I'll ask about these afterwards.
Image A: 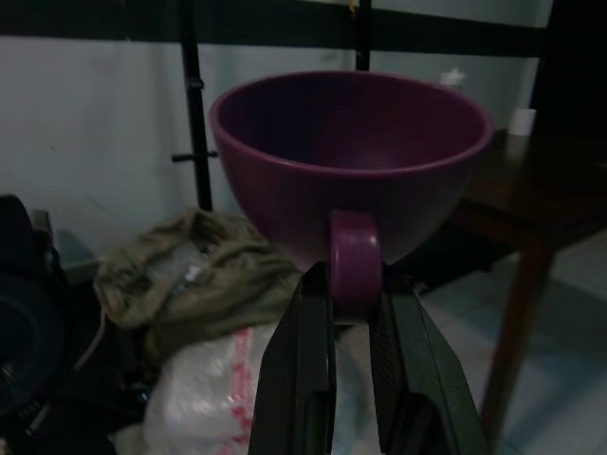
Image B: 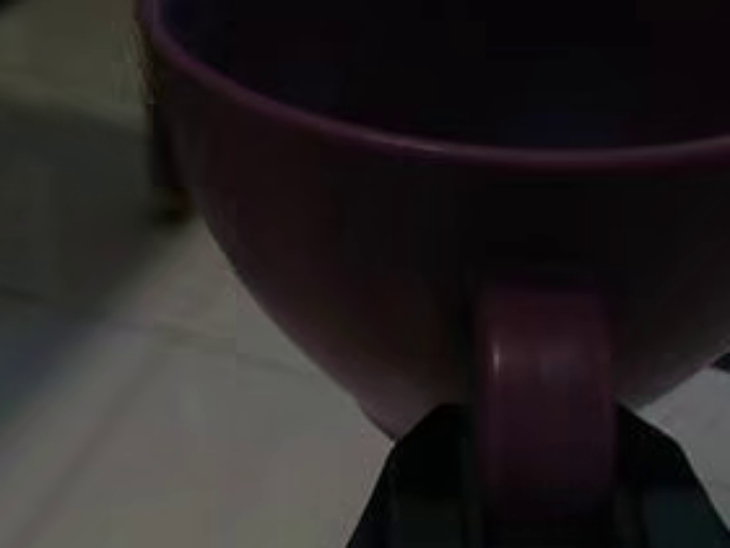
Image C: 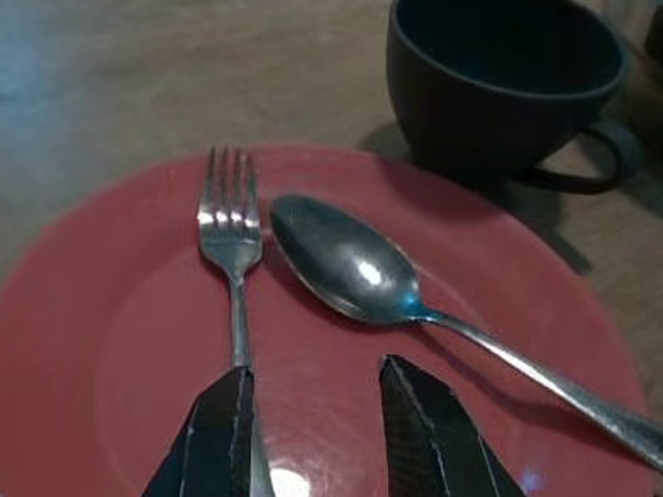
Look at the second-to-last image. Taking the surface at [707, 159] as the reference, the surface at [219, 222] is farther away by 3 centimetres.
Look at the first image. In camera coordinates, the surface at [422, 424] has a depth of 7 centimetres.
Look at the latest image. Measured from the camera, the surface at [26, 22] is 37 centimetres away.
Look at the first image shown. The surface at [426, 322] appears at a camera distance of 8 centimetres.
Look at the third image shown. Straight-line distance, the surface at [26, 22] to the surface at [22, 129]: 10 centimetres.
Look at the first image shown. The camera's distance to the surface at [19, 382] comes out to 78 centimetres.
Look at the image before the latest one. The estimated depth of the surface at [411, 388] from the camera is 12 centimetres.
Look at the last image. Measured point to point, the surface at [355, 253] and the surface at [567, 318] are 8 centimetres apart.
